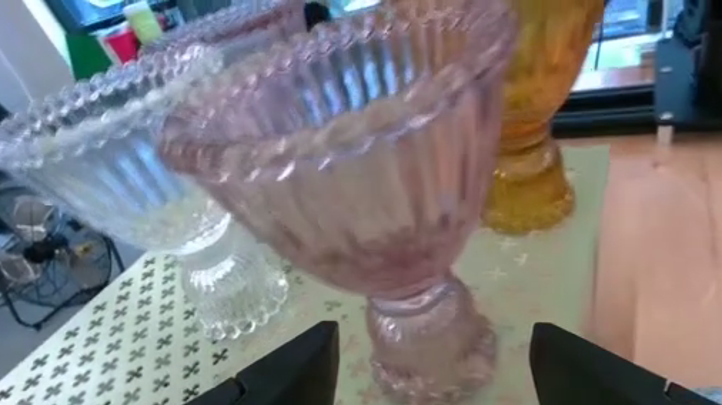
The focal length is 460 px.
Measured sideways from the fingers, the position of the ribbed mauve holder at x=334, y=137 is 1.9 centimeters to the left.
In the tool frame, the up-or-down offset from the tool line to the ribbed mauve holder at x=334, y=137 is 4.9 centimeters up.
